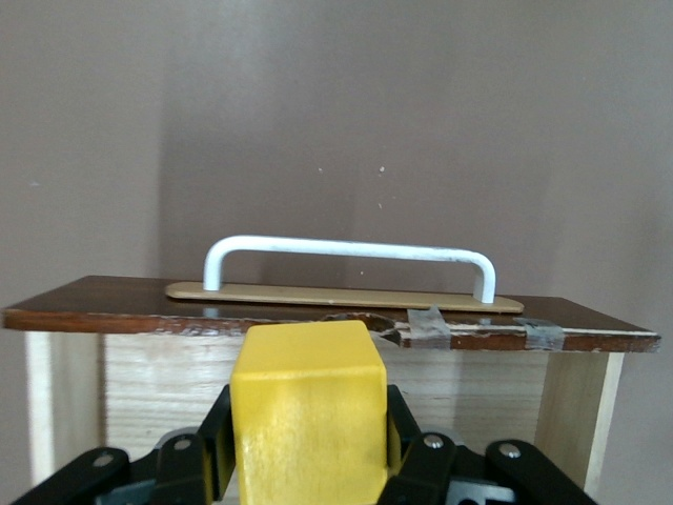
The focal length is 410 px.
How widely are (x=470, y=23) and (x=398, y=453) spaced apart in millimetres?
355

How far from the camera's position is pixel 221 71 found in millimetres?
333

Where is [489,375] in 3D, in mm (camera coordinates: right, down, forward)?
(105, 84, 283)

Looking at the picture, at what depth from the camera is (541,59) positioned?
360 millimetres

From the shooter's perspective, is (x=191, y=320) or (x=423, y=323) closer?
(x=191, y=320)

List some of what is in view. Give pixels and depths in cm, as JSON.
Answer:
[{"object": "yellow block", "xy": [307, 420], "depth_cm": 12.6}]

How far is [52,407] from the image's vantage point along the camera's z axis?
0.202m

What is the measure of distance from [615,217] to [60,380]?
47.3 centimetres

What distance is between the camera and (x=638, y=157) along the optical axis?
0.391m

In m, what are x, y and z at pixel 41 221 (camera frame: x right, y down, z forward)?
(-0.251, -0.028, 0.340)

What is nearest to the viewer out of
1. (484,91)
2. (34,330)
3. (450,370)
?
(34,330)

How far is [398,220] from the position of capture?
1.235ft

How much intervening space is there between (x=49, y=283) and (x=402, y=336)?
320 millimetres

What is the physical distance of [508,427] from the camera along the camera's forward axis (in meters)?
0.292

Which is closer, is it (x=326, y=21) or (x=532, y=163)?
(x=326, y=21)

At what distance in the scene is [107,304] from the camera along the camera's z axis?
19.4cm

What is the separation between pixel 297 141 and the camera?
351mm

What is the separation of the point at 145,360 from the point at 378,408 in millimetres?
182
